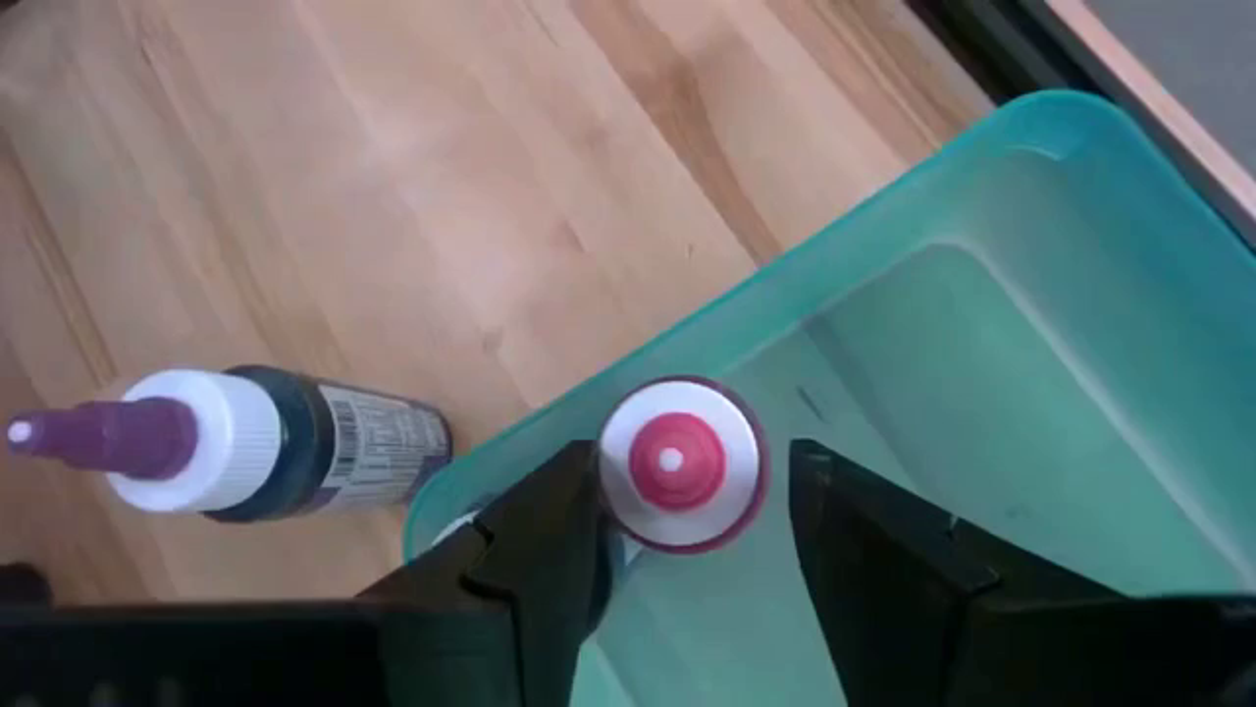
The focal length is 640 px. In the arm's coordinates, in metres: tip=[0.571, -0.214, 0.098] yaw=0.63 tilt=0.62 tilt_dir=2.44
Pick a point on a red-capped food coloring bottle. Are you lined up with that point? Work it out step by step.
Red-capped food coloring bottle: pixel (676, 466)
Going straight down, the gripper lands at: (697, 464)
Error right in the image ≈ -0.003 m
Error up in the image ≈ 0.000 m
Image right, in the arm's axes = (cos(yaw), sin(yaw)) = (cos(0.63), sin(0.63)) = (0.808, 0.589)
Image up, in the arm's axes = (-sin(yaw), cos(yaw)) = (-0.589, 0.808)
Move = error right × image right + error up × image up = -0.003 × (0.808, 0.589) + 0.000 × (-0.589, 0.808) = (-0.002, -0.002) m
New position = tip + move = (0.571, -0.214) + (-0.002, -0.002) = (0.569, -0.216) m
Length of the move = √((-0.002)² + (-0.002)²) = 0.003 m
Lined up (within 0.02 m)? 0.003 < 0.02, so yes
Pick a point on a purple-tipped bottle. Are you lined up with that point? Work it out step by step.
Purple-tipped bottle: pixel (238, 442)
Going straight down, the gripper lands at: (697, 464)
Error right in the image ≈ -0.087 m
Error up in the image ≈ 0.005 m
Image right, in the arm's axes = (cos(yaw), sin(yaw)) = (cos(0.63), sin(0.63)) = (0.808, 0.589)
Image up, in the arm's axes = (-sin(yaw), cos(yaw)) = (-0.589, 0.808)
Move = error right × image right + error up × image up = -0.087 × (0.808, 0.589) + 0.005 × (-0.589, 0.808) = (-0.073, -0.047) m
New position = tip + move = (0.571, -0.214) + (-0.073, -0.047) = (0.498, -0.261) m
Length of the move = √((-0.073)² + (-0.047)²) = 0.087 m
Lined up (within 0.02 m)? 0.087 ≥ 0.02, so no
